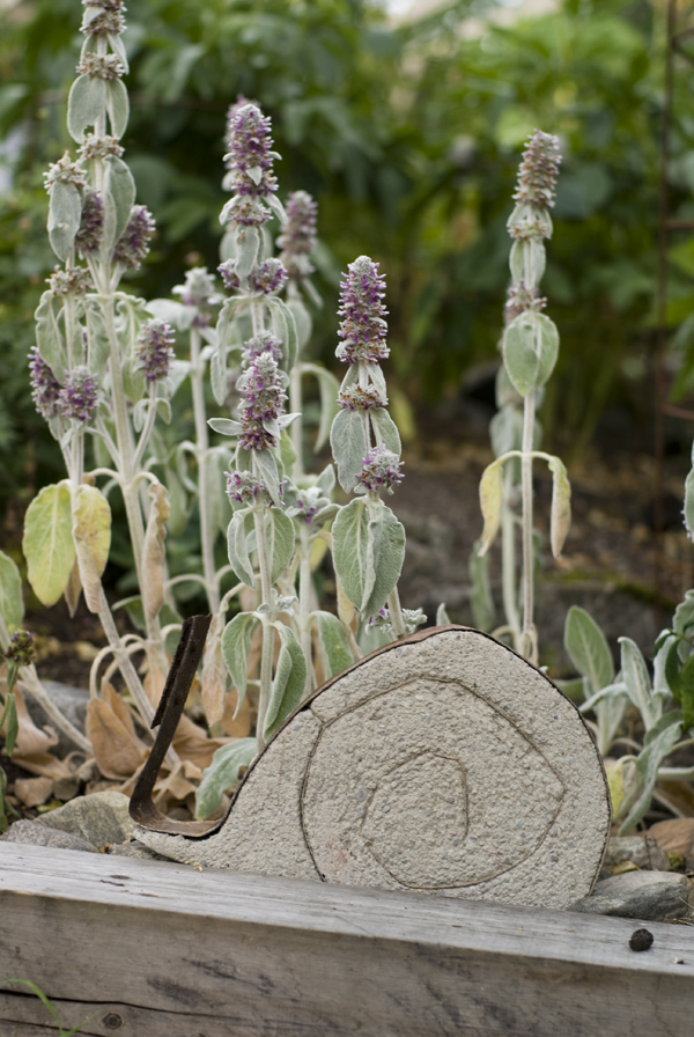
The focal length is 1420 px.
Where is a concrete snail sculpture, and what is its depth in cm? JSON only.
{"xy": [415, 780], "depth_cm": 91.5}
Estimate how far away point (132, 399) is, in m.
1.051
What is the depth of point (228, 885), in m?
0.904
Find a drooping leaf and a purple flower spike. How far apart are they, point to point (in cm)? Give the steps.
Drooping leaf: pixel (155, 551), depth ≈ 102.7 cm
Purple flower spike: pixel (362, 314), depth ≈ 87.8 cm
Gap across the image ≈ 21.1 cm
Depth gap = 102.7 - 87.8 = 14.9 cm
Total distance = √(gap across the image² + depth gap²) = √(21.1² + 14.9²) = 25.8 cm
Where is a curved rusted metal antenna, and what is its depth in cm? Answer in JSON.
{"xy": [169, 729], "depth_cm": 95.4}
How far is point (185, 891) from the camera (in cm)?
89.3
